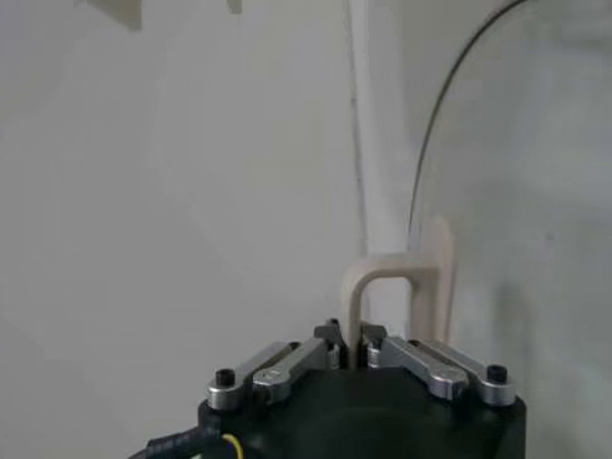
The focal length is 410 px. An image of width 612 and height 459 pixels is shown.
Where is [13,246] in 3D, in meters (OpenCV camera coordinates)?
(-0.369, 0.021, 0.531)

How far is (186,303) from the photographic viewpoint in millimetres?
561

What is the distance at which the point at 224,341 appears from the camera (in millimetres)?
577

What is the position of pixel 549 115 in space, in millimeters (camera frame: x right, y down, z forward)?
(99, -46, 161)

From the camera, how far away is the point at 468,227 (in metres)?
0.24

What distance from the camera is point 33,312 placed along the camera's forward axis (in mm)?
549

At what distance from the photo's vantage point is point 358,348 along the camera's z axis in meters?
0.21

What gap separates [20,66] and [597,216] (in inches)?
23.10

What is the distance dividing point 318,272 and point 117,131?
31.0 cm

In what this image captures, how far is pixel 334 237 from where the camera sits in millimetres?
560

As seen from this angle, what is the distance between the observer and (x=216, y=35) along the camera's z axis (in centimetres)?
49.8

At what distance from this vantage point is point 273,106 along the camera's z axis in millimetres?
520

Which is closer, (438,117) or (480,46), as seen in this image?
(480,46)

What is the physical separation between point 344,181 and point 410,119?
0.724 ft

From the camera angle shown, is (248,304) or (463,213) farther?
(248,304)

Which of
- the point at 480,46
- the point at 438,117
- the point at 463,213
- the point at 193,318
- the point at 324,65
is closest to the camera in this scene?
the point at 480,46

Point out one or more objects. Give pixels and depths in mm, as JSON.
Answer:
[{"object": "cover", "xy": [572, 212], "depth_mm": 153}]

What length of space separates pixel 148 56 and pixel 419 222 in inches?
15.02
